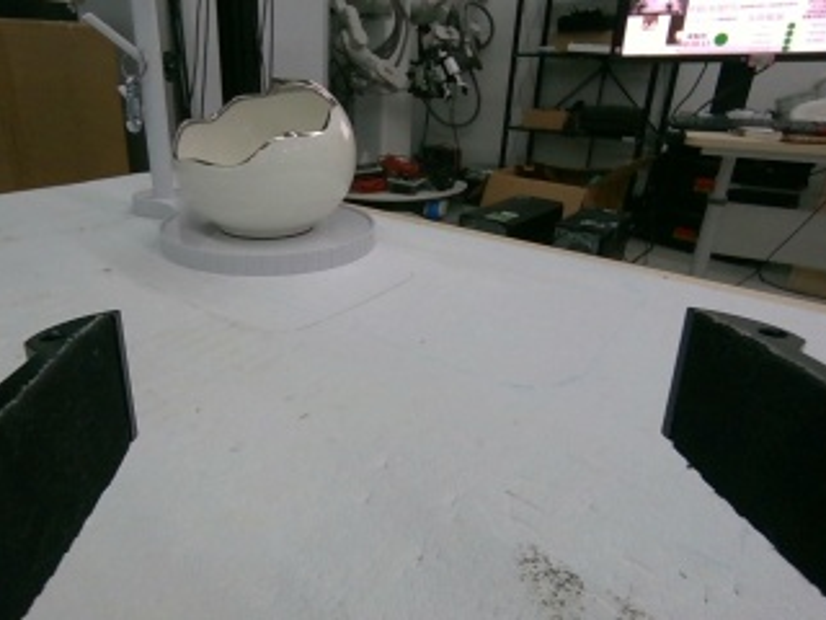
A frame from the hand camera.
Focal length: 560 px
In the real world, how wide is the white eggshell-shaped bowl?
Answer:
5.0in
How far into the scene is the white eggshell-shaped bowl, counting from the camera?
Answer:
14.0in
